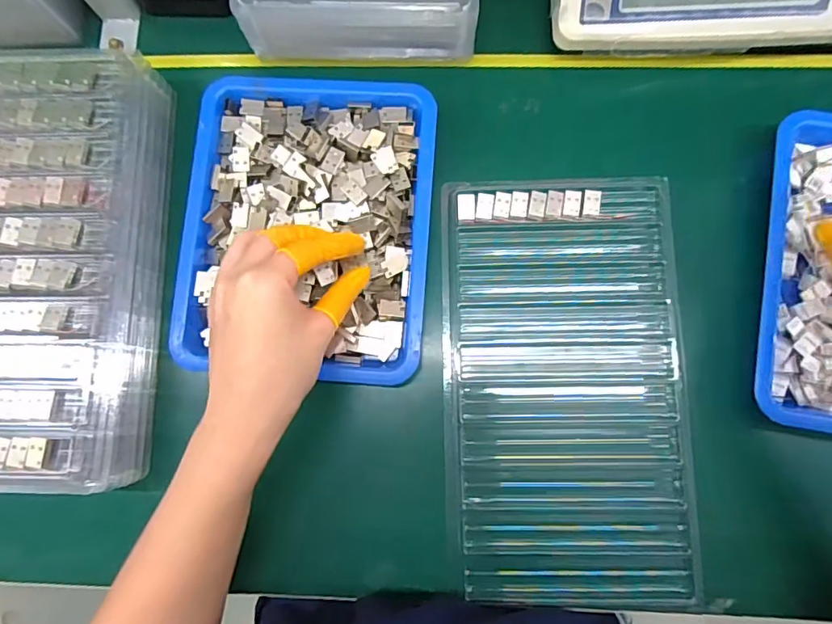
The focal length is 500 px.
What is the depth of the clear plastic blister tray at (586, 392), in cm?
35.1
